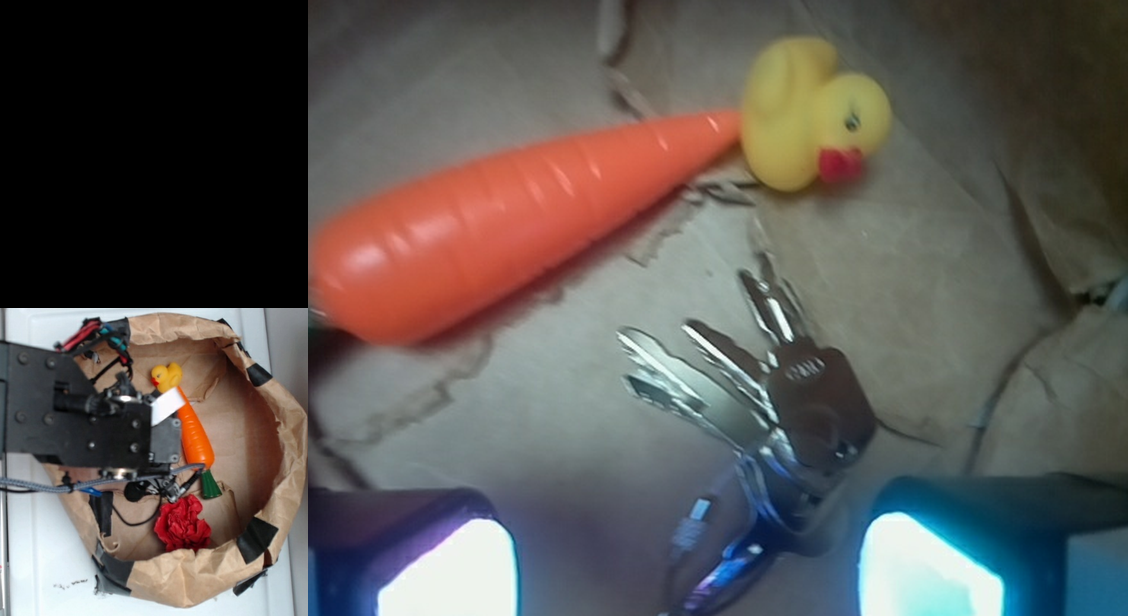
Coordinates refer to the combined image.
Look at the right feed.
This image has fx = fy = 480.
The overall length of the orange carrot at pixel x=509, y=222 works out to 3.7 inches.
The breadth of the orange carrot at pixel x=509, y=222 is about 1.0 inches.
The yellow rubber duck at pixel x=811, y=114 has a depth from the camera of 3.7 inches.
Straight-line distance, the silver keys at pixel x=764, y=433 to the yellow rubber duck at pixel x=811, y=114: 2.7 inches.
